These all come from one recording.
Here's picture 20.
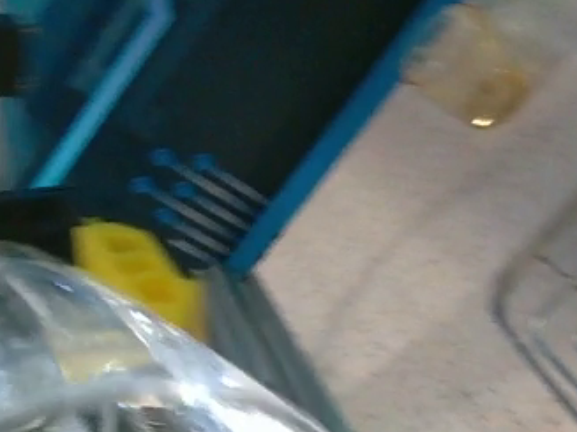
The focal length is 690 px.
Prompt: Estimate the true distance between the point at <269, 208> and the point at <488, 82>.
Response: 0.326 metres

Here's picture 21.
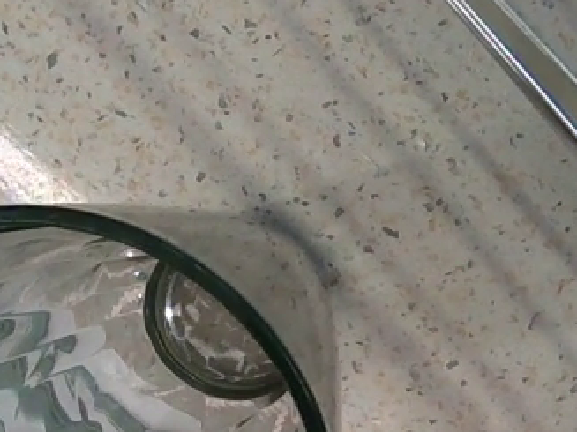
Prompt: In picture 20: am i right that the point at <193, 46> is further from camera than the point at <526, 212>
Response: yep

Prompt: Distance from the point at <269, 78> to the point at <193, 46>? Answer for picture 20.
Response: 0.086 metres

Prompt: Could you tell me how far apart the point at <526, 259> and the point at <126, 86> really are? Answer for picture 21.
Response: 0.141 metres

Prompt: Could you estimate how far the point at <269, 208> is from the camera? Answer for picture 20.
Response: 0.796 metres

